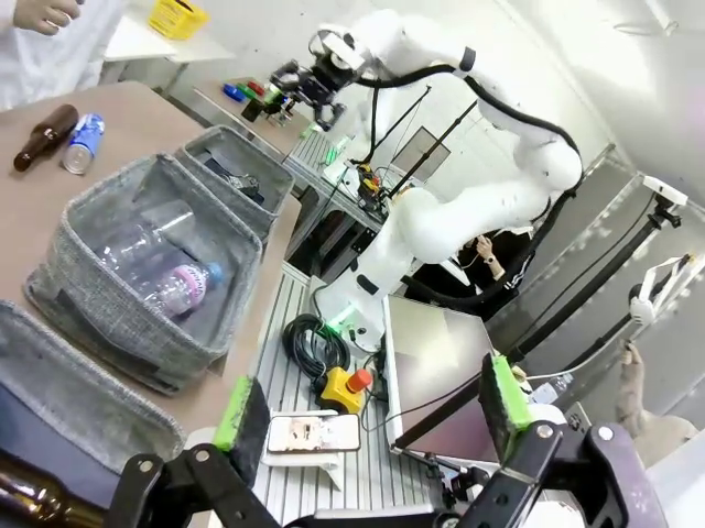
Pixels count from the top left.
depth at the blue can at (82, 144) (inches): 19.3
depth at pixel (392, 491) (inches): 27.6
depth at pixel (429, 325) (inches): 45.0
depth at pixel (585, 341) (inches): 99.4
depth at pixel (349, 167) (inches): 75.1
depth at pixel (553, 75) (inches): 106.6
